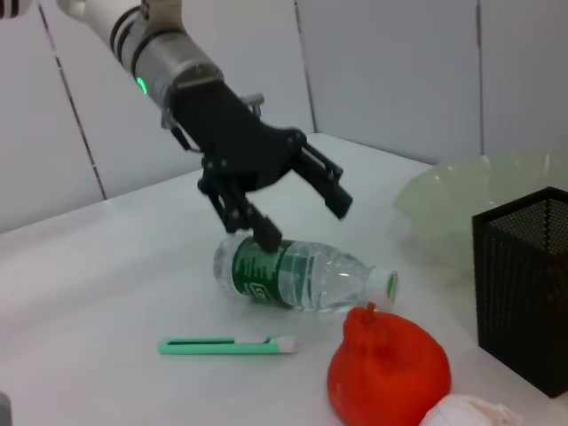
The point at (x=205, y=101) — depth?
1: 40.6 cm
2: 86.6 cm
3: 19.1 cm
1
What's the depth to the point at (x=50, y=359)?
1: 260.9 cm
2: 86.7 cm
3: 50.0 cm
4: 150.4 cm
3
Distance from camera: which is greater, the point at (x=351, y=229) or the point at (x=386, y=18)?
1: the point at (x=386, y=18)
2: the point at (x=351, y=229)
1
